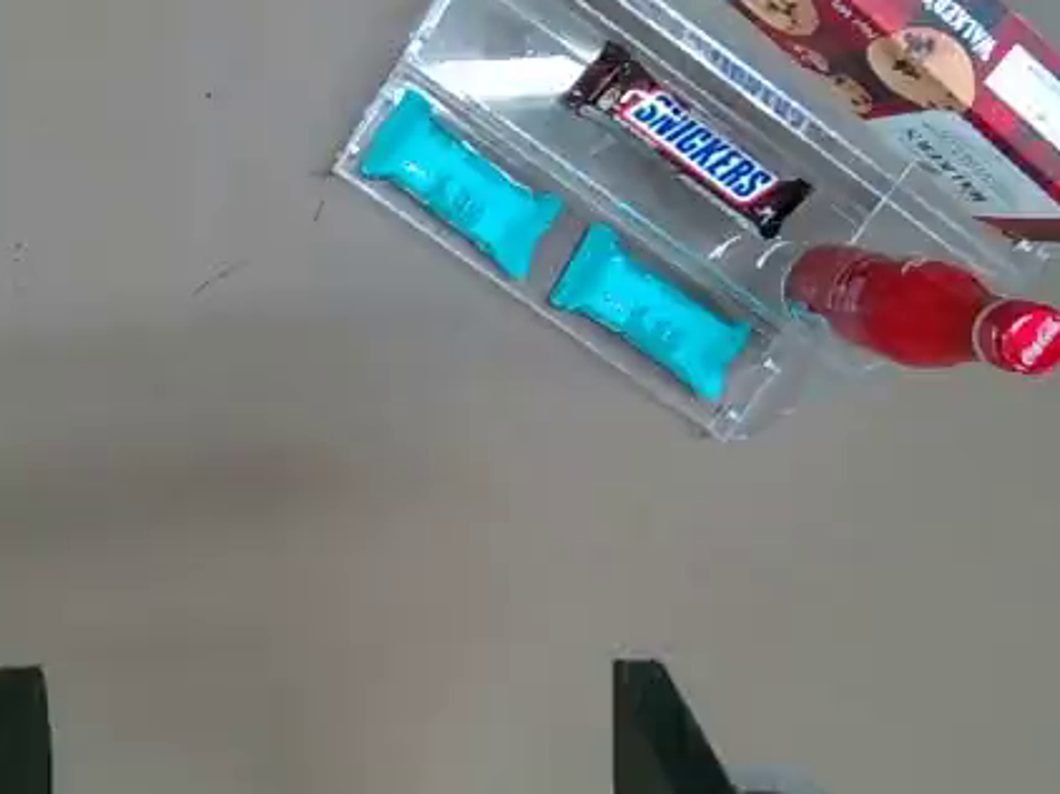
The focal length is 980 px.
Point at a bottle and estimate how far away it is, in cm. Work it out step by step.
Position in the image: (923, 310)
Edge pixels: (920, 365), (936, 263)
Apparent size = √((936 - 920)² + (365 - 263)²) = 103 px
Physical size ≈ 4.6 cm
Distance = focal length · physical size / apparent size = 980 · 4.6 / 103 = 43.8 cm
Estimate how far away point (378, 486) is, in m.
0.646
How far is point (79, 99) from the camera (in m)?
0.604
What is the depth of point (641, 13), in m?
0.481
